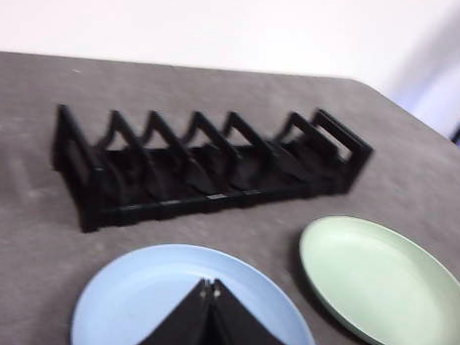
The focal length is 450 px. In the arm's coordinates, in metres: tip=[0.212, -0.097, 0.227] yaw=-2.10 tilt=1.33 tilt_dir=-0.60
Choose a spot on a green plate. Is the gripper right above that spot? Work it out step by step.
Green plate: pixel (386, 283)
Spot straight below the gripper: below the picture
Error right in the picture ≈ 0.272 m
Error up in the picture ≈ 0.280 m
Picture right, in the arm's axes = (cos(yaw), sin(yaw)) = (cos(-2.10), sin(-2.10)) = (-0.505, -0.863)
Picture up, in the arm's axes = (-sin(yaw), cos(yaw)) = (0.863, -0.505)
Move = error right × picture right + error up × picture up = 0.272 × (-0.505, -0.863) + 0.280 × (0.863, -0.505) = (0.104, -0.376) m
New position = tip + move = (0.212, -0.097) + (0.104, -0.376) = (0.316, -0.473) m
Distance to move = √(0.104² + (-0.376)²) = 0.390 m
Lined up (within 0.02 m)? 0.390 ≥ 0.02, so no
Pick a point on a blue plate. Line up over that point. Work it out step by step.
Blue plate: pixel (144, 293)
Spot straight below the gripper: below the picture
Error right in the picture ≈ -0.002 m
Error up in the picture ≈ 0.191 m
Picture right, in the arm's axes = (cos(yaw), sin(yaw)) = (cos(-2.10), sin(-2.10)) = (-0.505, -0.863)
Picture up, in the arm's axes = (-sin(yaw), cos(yaw)) = (0.863, -0.505)
Move = error right × picture right + error up × picture up = -0.002 × (-0.505, -0.863) + 0.191 × (0.863, -0.505) = (0.166, -0.095) m
New position = tip + move = (0.212, -0.097) + (0.166, -0.095) = (0.378, -0.192) m
Distance to move = √(0.166² + (-0.095)²) = 0.191 m
Lined up before the move (within 0.02 m)? 0.191 ≥ 0.02, so no
